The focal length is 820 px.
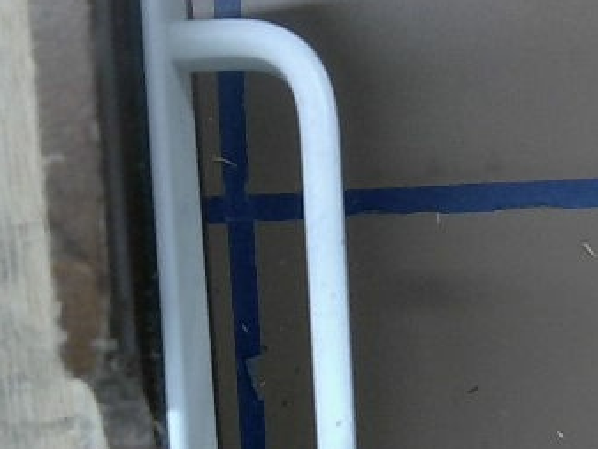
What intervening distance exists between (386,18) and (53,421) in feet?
0.567

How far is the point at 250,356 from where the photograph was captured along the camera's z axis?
29.8cm

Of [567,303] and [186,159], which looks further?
[567,303]

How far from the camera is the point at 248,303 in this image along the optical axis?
0.299 meters

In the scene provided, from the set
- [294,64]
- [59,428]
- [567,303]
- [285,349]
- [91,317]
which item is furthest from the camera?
[285,349]

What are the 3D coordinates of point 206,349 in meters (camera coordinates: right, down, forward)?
(-0.019, 0.025, 0.166)

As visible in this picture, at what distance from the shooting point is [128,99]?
0.143 m

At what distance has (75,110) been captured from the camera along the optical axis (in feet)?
0.430

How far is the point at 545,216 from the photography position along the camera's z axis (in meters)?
0.275

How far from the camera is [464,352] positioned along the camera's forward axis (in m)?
0.280

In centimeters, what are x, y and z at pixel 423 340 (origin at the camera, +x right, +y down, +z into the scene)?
(4.4, 4.1, 28.4)

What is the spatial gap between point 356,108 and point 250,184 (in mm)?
46

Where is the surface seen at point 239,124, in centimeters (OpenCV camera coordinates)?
(-2.1, -3.5, 30.0)

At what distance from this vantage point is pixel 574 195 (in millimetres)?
273

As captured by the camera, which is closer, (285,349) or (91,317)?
(91,317)

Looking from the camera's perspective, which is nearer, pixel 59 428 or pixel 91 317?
pixel 91 317

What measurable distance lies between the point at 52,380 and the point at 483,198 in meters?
0.153

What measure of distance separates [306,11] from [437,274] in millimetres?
102

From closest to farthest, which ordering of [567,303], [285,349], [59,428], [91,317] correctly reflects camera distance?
[91,317], [59,428], [567,303], [285,349]

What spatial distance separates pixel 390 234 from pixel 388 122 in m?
0.038

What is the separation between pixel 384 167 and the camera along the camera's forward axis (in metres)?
0.288

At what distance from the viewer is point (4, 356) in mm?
201

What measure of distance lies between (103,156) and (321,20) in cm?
17.6
